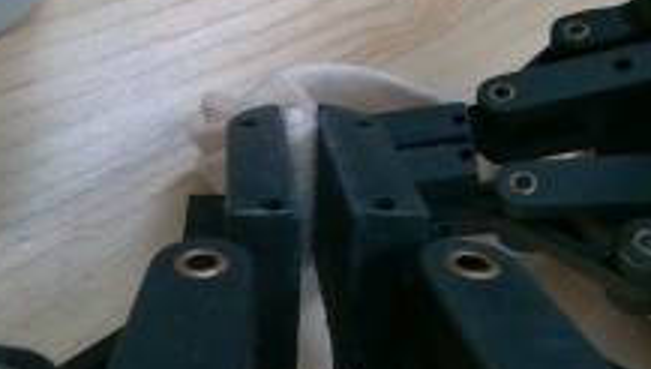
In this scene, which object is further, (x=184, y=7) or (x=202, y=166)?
(x=184, y=7)

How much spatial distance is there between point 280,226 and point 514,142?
88mm

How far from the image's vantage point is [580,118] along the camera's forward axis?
0.467 feet

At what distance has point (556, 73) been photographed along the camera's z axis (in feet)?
0.467

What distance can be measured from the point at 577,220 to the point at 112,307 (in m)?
0.092

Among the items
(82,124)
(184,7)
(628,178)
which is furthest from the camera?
(184,7)

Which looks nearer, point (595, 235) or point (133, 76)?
point (595, 235)

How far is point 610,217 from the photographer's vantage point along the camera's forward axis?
0.126 metres

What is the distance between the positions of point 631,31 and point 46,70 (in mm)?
131

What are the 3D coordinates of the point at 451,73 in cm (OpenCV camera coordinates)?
(4.1, -3.7, 22.1)

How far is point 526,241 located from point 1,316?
103 millimetres

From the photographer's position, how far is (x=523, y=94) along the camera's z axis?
14.1cm

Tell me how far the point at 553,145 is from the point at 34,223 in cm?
11.2

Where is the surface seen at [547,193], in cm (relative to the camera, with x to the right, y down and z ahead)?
(4.0, 0.1, 12.7)

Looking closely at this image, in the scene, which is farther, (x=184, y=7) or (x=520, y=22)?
(x=520, y=22)

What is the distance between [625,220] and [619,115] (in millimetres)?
28

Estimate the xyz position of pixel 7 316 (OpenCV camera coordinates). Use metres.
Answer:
(-0.062, 0.026, 0.123)

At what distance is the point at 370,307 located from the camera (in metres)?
0.074

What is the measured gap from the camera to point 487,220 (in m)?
0.133

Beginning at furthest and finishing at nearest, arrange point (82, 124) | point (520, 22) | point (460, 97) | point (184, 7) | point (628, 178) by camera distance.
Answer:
point (520, 22) → point (460, 97) → point (184, 7) → point (82, 124) → point (628, 178)

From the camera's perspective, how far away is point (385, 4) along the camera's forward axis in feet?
0.725

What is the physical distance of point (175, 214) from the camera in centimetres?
15.0

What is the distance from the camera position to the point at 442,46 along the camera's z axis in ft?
0.737
